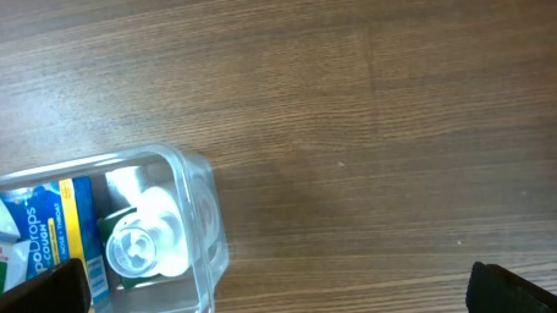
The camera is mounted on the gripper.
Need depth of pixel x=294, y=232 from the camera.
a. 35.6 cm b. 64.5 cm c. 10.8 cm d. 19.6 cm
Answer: a.
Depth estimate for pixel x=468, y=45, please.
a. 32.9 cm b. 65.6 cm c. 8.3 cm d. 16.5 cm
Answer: a.
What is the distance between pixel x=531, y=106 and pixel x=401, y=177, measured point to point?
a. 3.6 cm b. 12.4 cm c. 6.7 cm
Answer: b.
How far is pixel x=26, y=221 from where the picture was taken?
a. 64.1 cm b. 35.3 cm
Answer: b.
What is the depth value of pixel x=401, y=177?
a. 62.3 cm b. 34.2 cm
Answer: b.
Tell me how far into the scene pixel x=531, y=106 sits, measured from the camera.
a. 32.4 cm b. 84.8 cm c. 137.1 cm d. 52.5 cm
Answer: a.
